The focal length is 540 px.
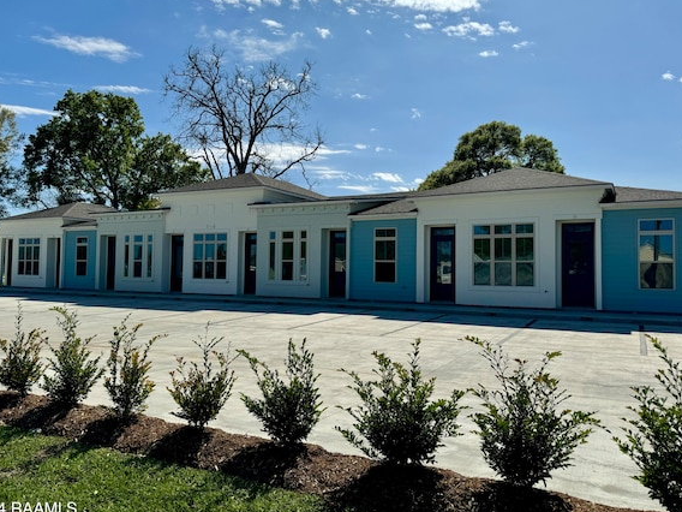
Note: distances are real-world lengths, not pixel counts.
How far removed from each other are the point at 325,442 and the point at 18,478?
242cm

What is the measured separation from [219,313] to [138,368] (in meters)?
12.3

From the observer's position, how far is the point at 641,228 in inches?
647

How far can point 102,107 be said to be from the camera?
142 feet

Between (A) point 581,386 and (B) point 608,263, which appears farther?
(B) point 608,263

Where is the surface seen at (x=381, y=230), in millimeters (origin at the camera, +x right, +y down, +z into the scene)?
(1570, -1008, 20970)

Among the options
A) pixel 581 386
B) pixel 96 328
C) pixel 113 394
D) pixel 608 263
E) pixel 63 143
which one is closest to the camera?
pixel 113 394

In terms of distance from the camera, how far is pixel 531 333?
12832 mm

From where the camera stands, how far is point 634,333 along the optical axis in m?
12.7

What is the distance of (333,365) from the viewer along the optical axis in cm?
859

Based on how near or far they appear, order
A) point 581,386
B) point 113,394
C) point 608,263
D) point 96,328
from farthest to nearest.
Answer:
point 608,263, point 96,328, point 581,386, point 113,394

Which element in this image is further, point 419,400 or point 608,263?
point 608,263

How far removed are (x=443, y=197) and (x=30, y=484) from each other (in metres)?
16.9

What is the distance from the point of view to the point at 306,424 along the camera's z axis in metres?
4.43

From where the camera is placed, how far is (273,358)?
9111 mm

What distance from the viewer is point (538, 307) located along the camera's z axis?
17814 millimetres

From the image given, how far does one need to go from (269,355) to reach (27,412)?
4.41 meters

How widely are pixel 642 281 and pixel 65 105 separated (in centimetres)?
4228

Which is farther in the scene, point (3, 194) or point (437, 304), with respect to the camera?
point (3, 194)

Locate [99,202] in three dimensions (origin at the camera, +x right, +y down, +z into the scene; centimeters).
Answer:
(-1986, -439, 4409)

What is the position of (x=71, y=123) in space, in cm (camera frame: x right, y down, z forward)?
(-2111, -1039, 4195)

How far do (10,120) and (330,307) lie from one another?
126 feet

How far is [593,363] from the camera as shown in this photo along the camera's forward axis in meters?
8.95
